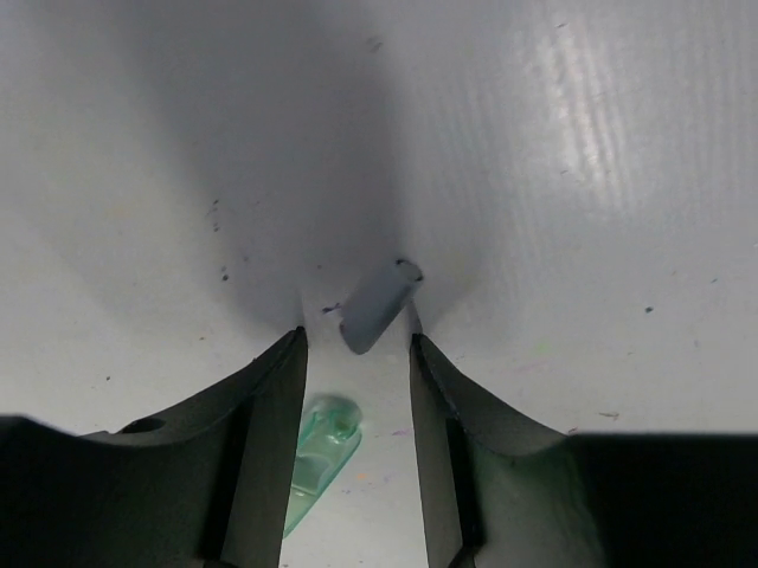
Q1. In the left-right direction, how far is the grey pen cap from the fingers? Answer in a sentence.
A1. Lining my fingers up with the grey pen cap takes a sideways move of 7 mm right.

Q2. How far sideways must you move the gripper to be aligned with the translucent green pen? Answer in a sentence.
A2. Lining my fingers up with the translucent green pen takes a sideways move of 15 mm left.

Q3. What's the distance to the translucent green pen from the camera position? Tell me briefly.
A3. The depth of the translucent green pen is 169 mm.

